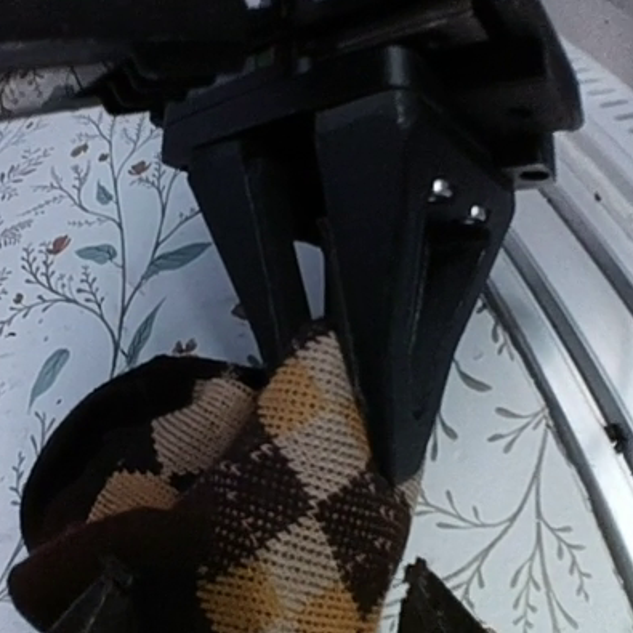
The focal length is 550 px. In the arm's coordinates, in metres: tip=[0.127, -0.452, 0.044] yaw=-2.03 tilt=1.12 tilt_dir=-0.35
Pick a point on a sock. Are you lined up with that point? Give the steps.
Sock: at (271, 537)
Spot straight below the gripper: (267, 597)
Offset right in the image ≈ 0.003 m
Offset up in the image ≈ 0.009 m
Image right, in the arm's axes = (cos(yaw), sin(yaw)) = (cos(-2.03), sin(-2.03)) = (-0.443, -0.896)
Image up, in the arm's axes = (-sin(yaw), cos(yaw)) = (0.896, -0.443)
Move = offset right · image right + offset up · image up = 0.003 · (-0.443, -0.896) + 0.009 · (0.896, -0.443) = (0.007, -0.007) m
Goal = tip + move = (0.127, -0.452) + (0.007, -0.007) = (0.134, -0.459) m
Length of the move = √(0.007² + (-0.007)²) = 0.010 m
Lined up (within 0.02 m)? 0.010 < 0.02, so yes
